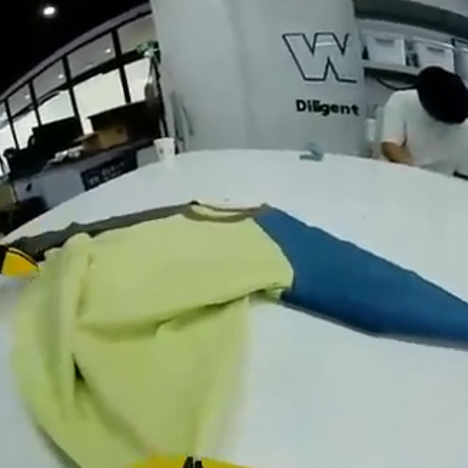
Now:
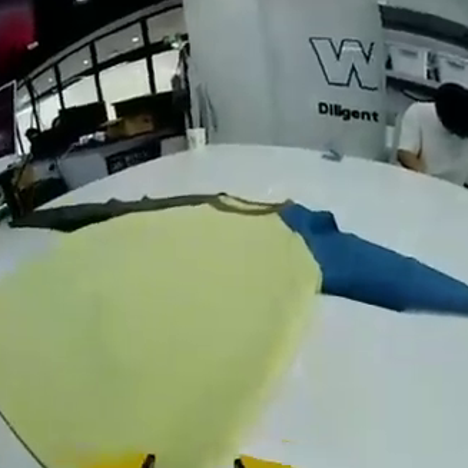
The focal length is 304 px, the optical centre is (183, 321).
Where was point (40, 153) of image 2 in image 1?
[17, 173]
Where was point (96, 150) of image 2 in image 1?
[72, 166]
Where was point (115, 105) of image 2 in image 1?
[91, 118]
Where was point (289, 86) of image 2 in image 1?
[264, 85]
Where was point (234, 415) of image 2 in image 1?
out of view
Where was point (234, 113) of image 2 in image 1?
[209, 118]
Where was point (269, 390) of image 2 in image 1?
out of view
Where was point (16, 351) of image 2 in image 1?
out of view
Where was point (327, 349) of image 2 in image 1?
[294, 441]
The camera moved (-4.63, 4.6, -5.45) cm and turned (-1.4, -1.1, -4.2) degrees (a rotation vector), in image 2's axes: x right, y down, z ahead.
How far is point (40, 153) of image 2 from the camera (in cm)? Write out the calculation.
In image 1: (17, 173)
Lens distortion: too large to triangulate
Depth ≈ 238.1 cm
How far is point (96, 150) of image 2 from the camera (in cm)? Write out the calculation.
In image 1: (72, 166)
Lens distortion: too large to triangulate
Depth ≈ 198.5 cm
